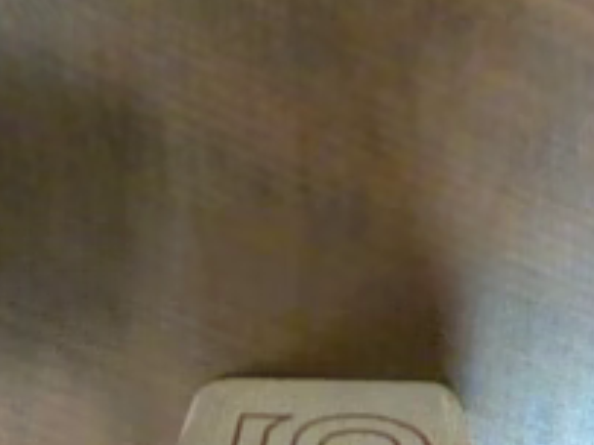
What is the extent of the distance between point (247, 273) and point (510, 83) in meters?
0.034

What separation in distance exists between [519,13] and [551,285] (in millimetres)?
29

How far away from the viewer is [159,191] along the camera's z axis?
0.101 meters

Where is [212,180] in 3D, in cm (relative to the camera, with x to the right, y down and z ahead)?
(-0.9, -0.5, 10.0)

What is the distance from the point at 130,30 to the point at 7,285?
0.032 m

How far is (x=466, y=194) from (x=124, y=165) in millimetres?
36

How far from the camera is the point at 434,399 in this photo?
3.96 inches

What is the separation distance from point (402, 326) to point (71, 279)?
0.119 ft

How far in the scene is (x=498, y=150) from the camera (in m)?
0.097

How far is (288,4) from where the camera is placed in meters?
0.093

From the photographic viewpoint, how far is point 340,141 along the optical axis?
0.097m

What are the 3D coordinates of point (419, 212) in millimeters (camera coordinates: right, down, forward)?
(13, -1, 99)

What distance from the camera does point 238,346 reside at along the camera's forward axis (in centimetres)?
10.6

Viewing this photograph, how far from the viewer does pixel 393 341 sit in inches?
4.11

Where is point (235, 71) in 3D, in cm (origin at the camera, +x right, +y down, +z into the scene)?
(-0.6, -1.5, 9.6)

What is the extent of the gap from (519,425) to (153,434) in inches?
1.63

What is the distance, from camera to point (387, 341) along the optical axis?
10.4 cm

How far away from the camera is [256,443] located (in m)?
0.092
